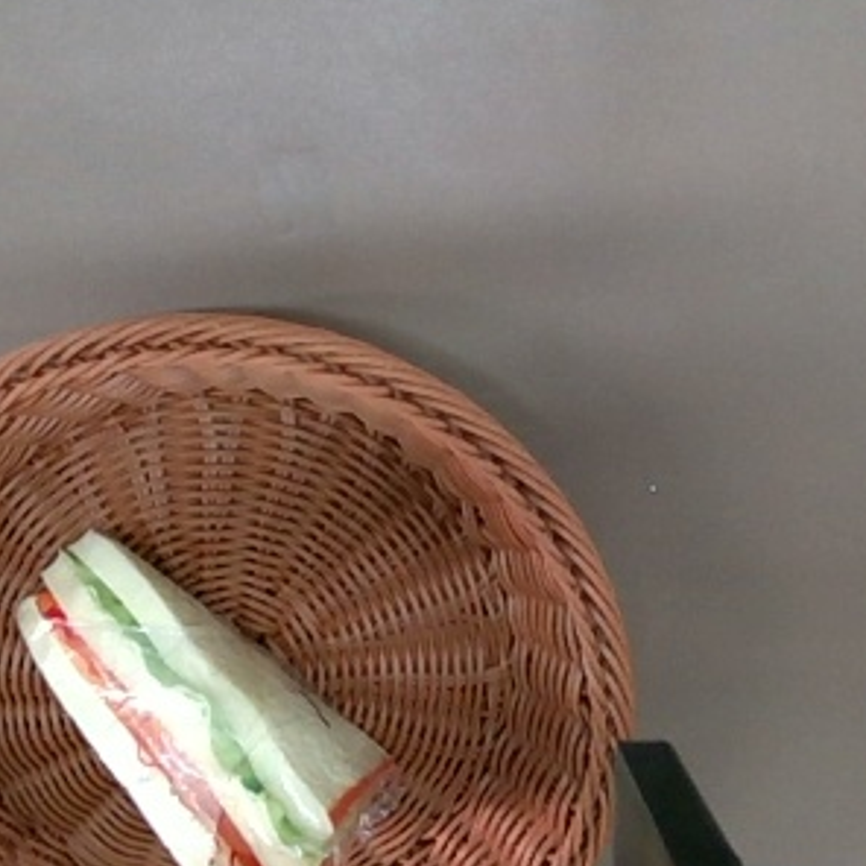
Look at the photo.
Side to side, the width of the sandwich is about seven centimetres.
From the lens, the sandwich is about thirty-six centimetres away.
